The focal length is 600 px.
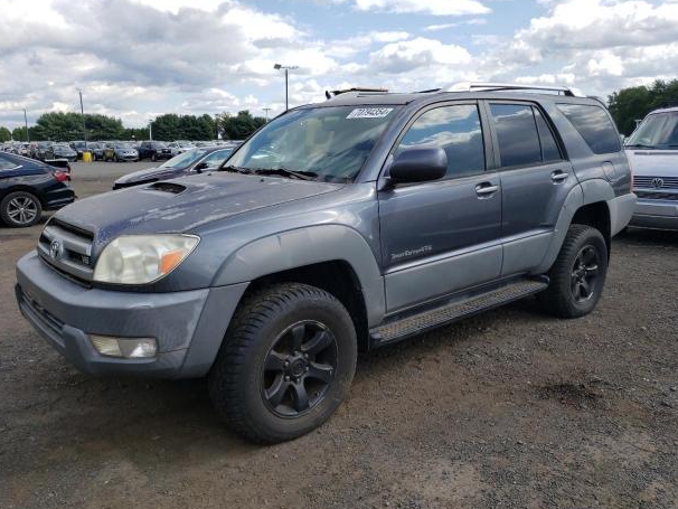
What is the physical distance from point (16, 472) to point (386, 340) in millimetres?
1937

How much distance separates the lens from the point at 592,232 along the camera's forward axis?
15.9ft

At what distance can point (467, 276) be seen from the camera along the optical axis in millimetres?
3828

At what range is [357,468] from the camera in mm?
2832

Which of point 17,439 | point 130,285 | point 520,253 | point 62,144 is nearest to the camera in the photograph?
point 130,285

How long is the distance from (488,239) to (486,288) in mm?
367

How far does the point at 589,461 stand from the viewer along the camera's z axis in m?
2.87

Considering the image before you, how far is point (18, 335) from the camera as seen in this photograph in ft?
15.2

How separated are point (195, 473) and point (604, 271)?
381cm

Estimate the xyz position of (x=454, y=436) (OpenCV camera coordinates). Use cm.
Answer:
(60, 94, 311)

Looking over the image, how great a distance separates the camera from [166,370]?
2.64 m

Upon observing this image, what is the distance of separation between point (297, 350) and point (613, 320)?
314 cm

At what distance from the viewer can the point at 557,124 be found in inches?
181

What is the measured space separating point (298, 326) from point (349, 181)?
34.9 inches

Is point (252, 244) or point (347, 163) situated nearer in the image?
point (252, 244)

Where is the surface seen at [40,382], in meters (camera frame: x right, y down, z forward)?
(-1.90, 0.81, 3.79)

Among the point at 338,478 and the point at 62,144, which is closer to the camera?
the point at 338,478

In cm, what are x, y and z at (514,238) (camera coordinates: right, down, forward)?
(121, -11, 415)

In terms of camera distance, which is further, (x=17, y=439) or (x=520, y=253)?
(x=520, y=253)

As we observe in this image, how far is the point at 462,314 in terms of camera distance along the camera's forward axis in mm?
3782

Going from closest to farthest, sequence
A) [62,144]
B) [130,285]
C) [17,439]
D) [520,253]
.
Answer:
[130,285]
[17,439]
[520,253]
[62,144]

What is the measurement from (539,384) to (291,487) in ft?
5.95

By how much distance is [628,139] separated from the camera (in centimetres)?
928
